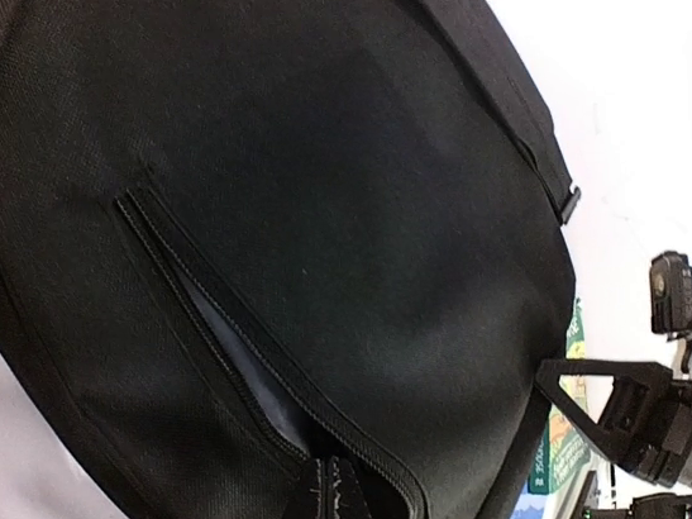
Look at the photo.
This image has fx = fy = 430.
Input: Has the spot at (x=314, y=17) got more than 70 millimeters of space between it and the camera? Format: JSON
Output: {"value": true}
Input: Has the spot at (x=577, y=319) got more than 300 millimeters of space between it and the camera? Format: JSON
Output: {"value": true}
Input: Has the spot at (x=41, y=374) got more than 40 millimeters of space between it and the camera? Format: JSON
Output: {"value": true}
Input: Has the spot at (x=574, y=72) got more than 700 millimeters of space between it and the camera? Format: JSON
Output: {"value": false}
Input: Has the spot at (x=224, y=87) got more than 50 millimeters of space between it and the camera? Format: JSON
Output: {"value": true}
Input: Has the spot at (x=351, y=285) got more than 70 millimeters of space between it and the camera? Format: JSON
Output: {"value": true}
